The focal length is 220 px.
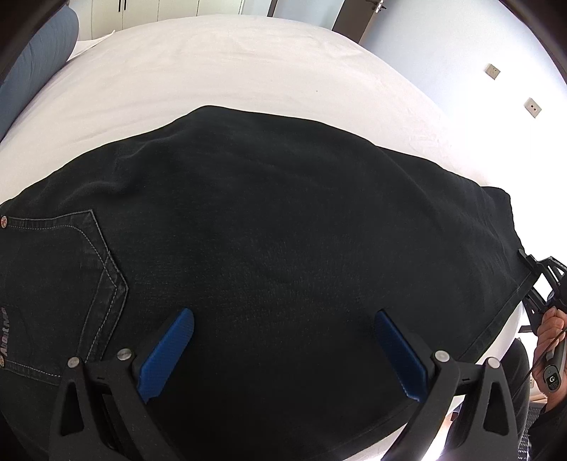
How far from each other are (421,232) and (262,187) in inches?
5.48

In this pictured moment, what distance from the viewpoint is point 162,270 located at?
112 mm

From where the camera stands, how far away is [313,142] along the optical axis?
169 millimetres

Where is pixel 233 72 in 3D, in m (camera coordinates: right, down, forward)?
(-0.061, -0.211, 0.206)

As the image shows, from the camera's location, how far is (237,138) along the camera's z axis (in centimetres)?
15.4

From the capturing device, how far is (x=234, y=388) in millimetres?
98

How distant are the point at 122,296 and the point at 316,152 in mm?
174

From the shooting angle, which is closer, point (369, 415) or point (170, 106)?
point (369, 415)

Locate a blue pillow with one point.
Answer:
(32, 71)

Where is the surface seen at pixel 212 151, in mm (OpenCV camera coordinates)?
(-51, -66, 144)

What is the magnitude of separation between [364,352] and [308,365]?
3.8 cm

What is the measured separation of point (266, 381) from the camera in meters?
0.103

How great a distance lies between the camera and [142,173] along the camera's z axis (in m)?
0.127

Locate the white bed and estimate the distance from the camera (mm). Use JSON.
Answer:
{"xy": [212, 71], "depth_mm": 200}

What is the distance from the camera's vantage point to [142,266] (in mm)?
109

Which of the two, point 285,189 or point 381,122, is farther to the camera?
point 381,122

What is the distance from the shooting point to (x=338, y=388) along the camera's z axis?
107mm

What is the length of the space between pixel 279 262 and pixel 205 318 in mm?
54

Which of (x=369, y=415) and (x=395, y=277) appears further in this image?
(x=395, y=277)
